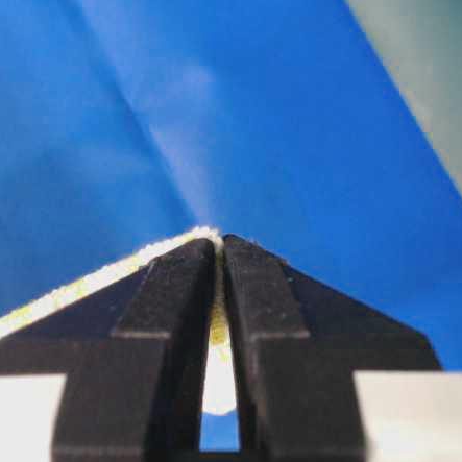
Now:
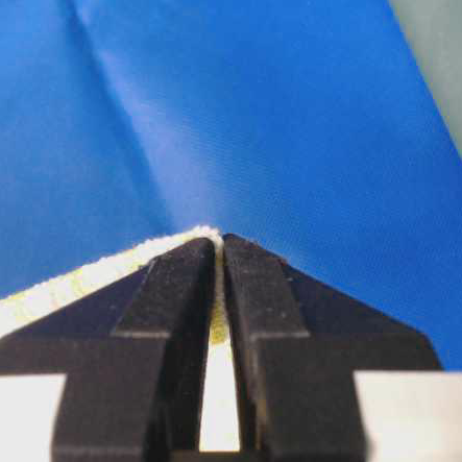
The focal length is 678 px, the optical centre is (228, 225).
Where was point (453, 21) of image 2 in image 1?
out of view
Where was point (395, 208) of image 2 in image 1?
[277, 38]
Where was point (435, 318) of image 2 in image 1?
[315, 121]
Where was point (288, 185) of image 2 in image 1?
[187, 27]
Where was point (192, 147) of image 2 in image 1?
[105, 3]
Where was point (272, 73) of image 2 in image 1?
out of view
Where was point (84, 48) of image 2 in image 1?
out of view
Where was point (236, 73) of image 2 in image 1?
out of view
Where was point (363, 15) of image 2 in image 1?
out of view
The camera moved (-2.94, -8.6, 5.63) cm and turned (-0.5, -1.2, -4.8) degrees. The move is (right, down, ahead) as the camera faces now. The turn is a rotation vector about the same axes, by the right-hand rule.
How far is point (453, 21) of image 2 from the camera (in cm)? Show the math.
Same point in image 1: out of view, so can't triangulate
Depth by eye ≈ 27.8 cm
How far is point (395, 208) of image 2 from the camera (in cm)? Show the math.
Same point in image 1: (277, 38)
Lens distortion: small
Corrected for the turn = (277, 38) rotated by (0.5, 1.2, 4.8) degrees = (307, 37)
Parallax in y = 37 - 208 = -171 px
Pixels from centre = 37 - 225 = -188 px
Depth = (focal length × move down - pixels from centre × move ahead) / parallax = (678 × (-8.6) - (-188) × 5.63) / (-171) = (-5830.8 - (-1058.44)) / (-171) = -4772.36 / (-171) = 27.9 cm
